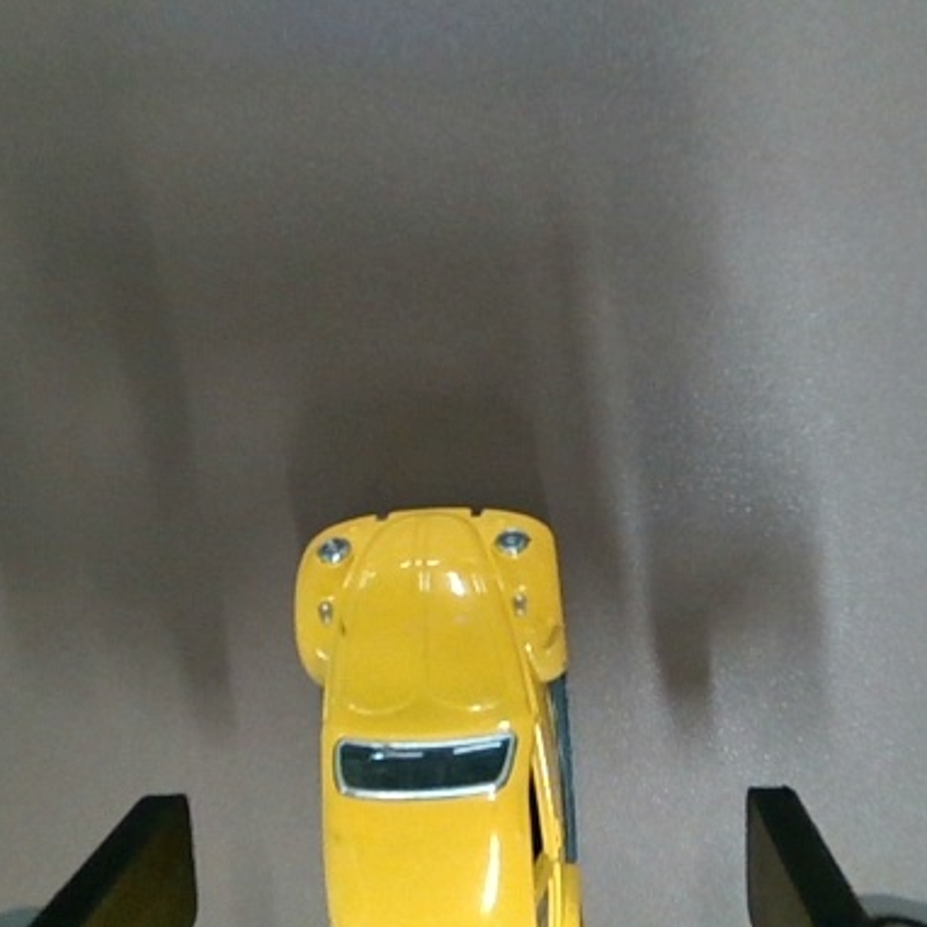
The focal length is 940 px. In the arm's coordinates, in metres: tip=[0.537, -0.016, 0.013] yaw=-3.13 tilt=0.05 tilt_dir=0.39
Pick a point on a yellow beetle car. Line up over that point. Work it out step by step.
Yellow beetle car: pixel (445, 799)
Spot straight below the gripper: (473, 801)
Offset right in the image ≈ -0.001 m
Offset up in the image ≈ 0.016 m
Image right, in the arm's axes = (cos(yaw), sin(yaw)) = (cos(-3.13), sin(-3.13)) = (-1.000, -0.012)
Image up, in the arm's axes = (-sin(yaw), cos(yaw)) = (0.012, -1.000)
Move = offset right × image right + offset up × image up = -0.001 × (-1.000, -0.012) + 0.016 × (0.012, -1.000) = (0.001, -0.016) m
Goal = tip + move = (0.537, -0.016) + (0.001, -0.016) = (0.538, -0.032) m
Distance to move = √(0.001² + (-0.016)²) = 0.016 m
Lined up already (within 0.02 m)? 0.016 < 0.02, so yes
